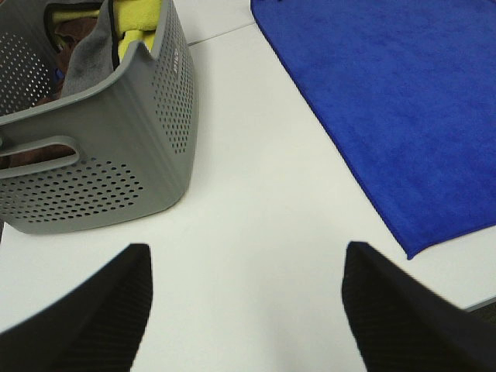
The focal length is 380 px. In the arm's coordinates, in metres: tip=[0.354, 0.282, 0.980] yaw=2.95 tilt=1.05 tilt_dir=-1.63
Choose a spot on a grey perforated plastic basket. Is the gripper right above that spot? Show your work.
Grey perforated plastic basket: pixel (101, 154)
Going straight down, the gripper lands: below the picture
Gap right in the picture ≈ -0.167 m
Gap up in the picture ≈ 0.188 m
Picture right, in the arm's axes = (cos(yaw), sin(yaw)) = (cos(2.95), sin(2.95)) = (-0.982, 0.190)
Picture up, in the arm's axes = (-sin(yaw), cos(yaw)) = (-0.190, -0.982)
Move = gap right · picture right + gap up · picture up = -0.167 · (-0.982, 0.190) + 0.188 · (-0.190, -0.982) = (0.128, -0.216) m
Target = tip + move = (0.354, 0.282) + (0.128, -0.216) = (0.482, 0.066) m
Distance to move = √(0.128² + (-0.216)²) = 0.251 m
Lined up (within 0.02 m)? 0.251 ≥ 0.02, so no
